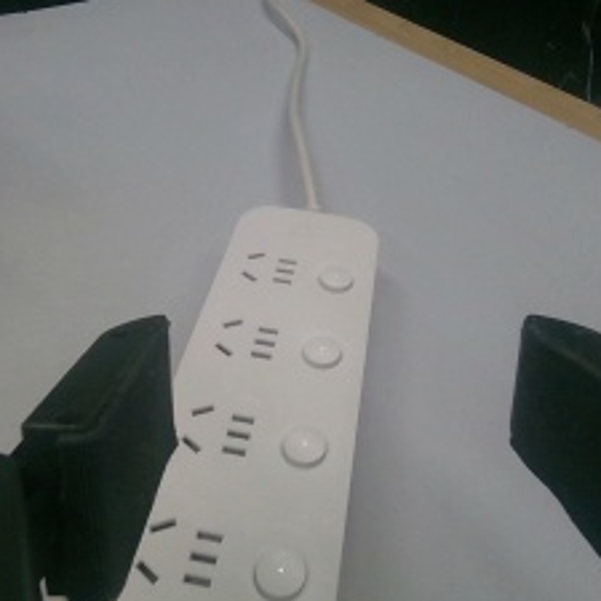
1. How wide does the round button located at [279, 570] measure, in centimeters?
1.4
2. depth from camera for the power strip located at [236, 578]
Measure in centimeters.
16.1
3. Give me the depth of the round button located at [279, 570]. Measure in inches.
6.4
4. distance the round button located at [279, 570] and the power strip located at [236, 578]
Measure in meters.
0.012
